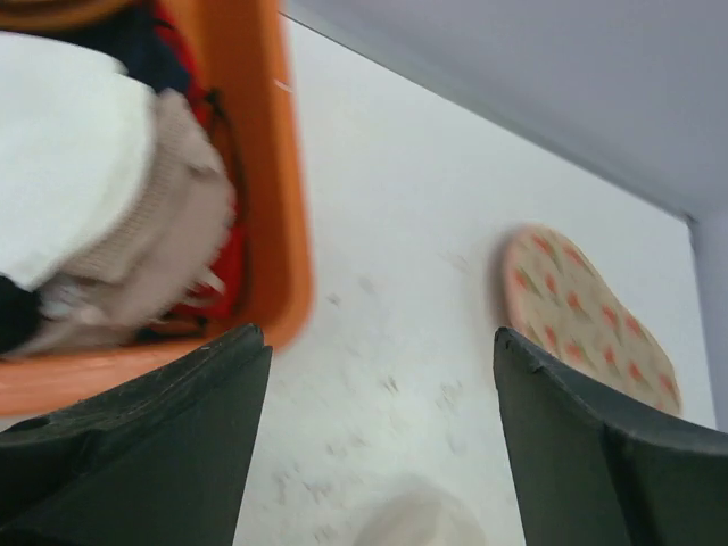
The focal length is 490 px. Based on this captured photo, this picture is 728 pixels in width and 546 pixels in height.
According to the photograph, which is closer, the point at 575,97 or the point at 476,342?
the point at 476,342

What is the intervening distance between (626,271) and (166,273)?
0.627 m

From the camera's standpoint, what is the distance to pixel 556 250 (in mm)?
551

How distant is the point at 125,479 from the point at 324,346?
0.362m

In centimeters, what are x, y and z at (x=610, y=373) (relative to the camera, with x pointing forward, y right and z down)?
(55.3, 28.7, 11.7)

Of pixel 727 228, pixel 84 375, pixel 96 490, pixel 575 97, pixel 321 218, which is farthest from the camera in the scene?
pixel 727 228

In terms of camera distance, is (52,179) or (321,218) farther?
(321,218)

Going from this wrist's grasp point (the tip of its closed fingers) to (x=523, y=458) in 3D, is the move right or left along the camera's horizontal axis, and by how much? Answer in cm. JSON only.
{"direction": "right", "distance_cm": 3.2}

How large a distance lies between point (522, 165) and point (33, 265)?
0.545 metres

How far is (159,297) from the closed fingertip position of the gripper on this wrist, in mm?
198

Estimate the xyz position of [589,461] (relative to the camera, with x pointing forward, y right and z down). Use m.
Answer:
(0.071, 0.034, 0.028)

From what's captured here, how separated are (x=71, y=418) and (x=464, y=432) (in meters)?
0.451

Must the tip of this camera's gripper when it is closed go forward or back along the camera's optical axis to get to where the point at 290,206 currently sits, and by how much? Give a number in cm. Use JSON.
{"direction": "forward", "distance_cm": 18.4}

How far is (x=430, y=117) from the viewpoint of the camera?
1.874ft

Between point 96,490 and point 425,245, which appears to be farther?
point 425,245

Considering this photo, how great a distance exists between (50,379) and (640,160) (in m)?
0.761

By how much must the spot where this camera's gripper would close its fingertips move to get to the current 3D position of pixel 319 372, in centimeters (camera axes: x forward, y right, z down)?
(27.8, -4.2, 6.7)

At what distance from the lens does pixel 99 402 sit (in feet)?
0.293

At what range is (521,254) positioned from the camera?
523 mm

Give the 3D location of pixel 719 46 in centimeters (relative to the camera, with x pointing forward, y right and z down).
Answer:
(49.9, 37.9, -24.2)

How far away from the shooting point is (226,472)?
0.378 feet

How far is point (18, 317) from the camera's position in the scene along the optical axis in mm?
266

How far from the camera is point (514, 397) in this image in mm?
119

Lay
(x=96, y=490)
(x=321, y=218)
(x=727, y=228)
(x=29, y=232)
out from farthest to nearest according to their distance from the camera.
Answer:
(x=727, y=228) → (x=321, y=218) → (x=29, y=232) → (x=96, y=490)

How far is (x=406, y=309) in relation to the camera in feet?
1.600

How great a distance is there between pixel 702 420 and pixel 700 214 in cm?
36.4

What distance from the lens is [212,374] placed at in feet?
0.348
